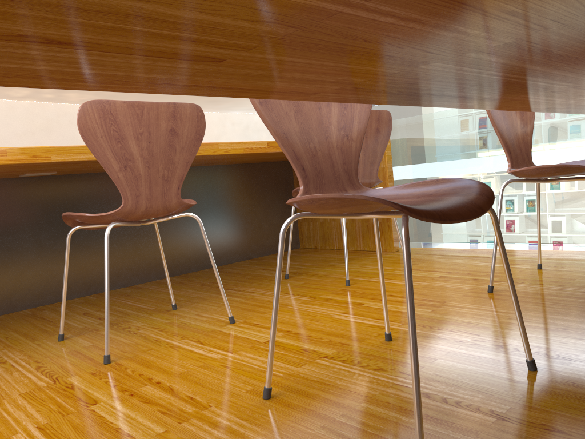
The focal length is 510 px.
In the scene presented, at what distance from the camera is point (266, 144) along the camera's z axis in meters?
2.11

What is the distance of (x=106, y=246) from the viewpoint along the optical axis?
1.37 metres

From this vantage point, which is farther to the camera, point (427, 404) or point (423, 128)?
point (423, 128)

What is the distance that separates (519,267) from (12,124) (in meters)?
10.1

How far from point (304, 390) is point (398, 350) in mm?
294

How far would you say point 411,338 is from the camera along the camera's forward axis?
0.78 m

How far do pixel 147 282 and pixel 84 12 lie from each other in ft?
7.52

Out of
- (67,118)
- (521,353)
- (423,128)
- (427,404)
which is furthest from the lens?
(67,118)

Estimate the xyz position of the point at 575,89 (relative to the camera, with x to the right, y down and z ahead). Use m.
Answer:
(0.57, -0.26, 1.01)

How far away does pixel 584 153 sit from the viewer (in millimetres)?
2157

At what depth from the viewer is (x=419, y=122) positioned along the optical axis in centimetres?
265

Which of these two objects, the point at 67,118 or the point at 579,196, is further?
the point at 67,118

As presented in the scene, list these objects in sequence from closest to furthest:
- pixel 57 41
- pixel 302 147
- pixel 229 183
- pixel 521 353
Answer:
pixel 57 41
pixel 302 147
pixel 521 353
pixel 229 183

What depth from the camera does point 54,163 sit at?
5.22 feet

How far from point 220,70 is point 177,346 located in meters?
1.05

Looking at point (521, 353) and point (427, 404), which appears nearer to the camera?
point (427, 404)

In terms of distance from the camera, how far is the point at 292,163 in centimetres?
103

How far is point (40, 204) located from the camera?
2.18 m

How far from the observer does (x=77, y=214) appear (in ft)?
4.63

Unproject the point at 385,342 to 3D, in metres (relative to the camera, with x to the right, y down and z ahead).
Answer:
(0.24, 0.31, 1.29)

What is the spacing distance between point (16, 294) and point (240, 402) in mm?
1524

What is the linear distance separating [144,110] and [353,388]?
921 millimetres

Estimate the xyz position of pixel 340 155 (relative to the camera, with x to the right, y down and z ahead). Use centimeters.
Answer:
(11, -14, 113)
